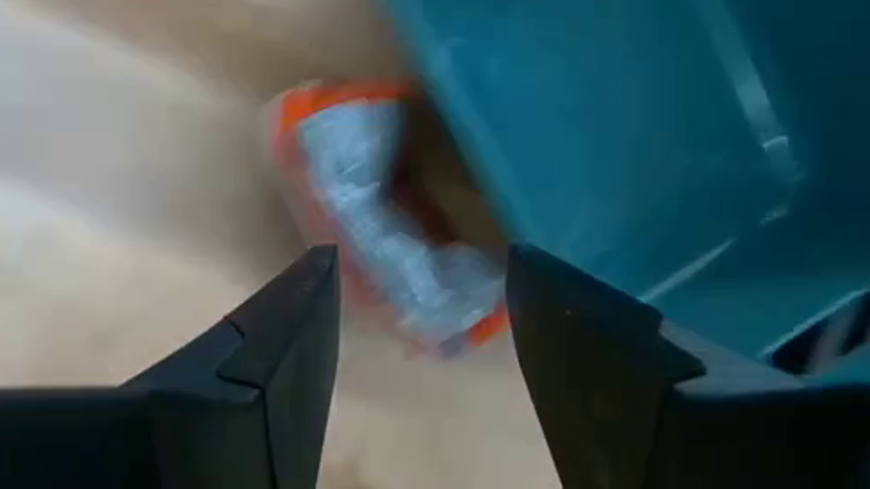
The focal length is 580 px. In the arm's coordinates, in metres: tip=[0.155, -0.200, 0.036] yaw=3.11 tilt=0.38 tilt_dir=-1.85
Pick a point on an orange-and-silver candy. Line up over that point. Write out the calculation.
Orange-and-silver candy: pixel (375, 211)
Where the gripper would land: (412, 249)
Gap right in the image ≈ -0.008 m
Gap up in the image ≈ 0.010 m
Image right, in the arm's axes = (cos(yaw), sin(yaw)) = (cos(3.11), sin(3.11)) = (-1.000, 0.032)
Image up, in the arm's axes = (-sin(yaw), cos(yaw)) = (-0.032, -1.000)
Move = gap right × image right + gap up × image up = -0.008 × (-1.000, 0.032) + 0.010 × (-0.032, -1.000) = (0.008, -0.010) m
Goal = tip + move = (0.155, -0.200) + (0.008, -0.010) = (0.163, -0.210) m
Length of the move = √(0.008² + (-0.010)²) = 0.013 m
Lined up to begin with (within 0.02 m)? 0.013 < 0.02, so yes
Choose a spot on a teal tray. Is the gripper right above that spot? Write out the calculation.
Teal tray: pixel (598, 61)
Where the gripper would land: (412, 249)
Gap right in the image ≈ 0.057 m
Gap up in the image ≈ 0.050 m
Image right, in the arm's axes = (cos(yaw), sin(yaw)) = (cos(3.11), sin(3.11)) = (-1.000, 0.032)
Image up, in the arm's axes = (-sin(yaw), cos(yaw)) = (-0.032, -1.000)
Move = gap right × image right + gap up × image up = 0.057 × (-1.000, 0.032) + 0.050 × (-0.032, -1.000) = (-0.059, -0.048) m
Goal = tip + move = (0.155, -0.200) + (-0.059, -0.048) = (0.096, -0.248) m
Length of the move = √((-0.059)² + (-0.048)²) = 0.076 m
Lined up (within 0.02 m)? 0.076 ≥ 0.02, so no
